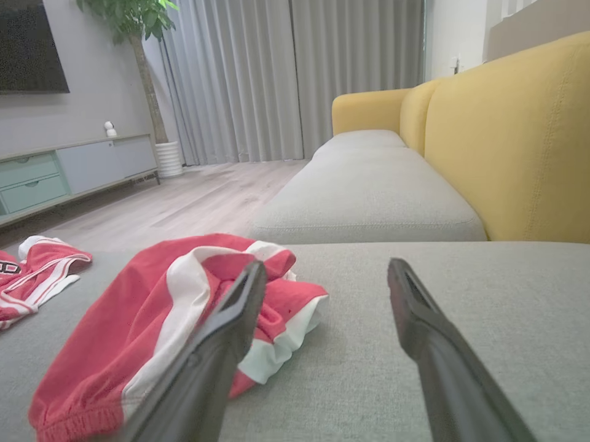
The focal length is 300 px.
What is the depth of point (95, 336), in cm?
23.0
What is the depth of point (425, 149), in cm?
155.7
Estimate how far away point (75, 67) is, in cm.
247.3
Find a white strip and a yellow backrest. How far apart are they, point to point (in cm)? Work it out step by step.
White strip: pixel (268, 355), depth ≈ 23.5 cm
Yellow backrest: pixel (571, 126), depth ≈ 48.6 cm
Difference across the image ≈ 53.3 cm
Depth difference = 48.6 - 23.5 = 25.1 cm
Distance = √(difference across the image² + depth difference²) = √(53.3² + 25.1²) = 58.9 cm
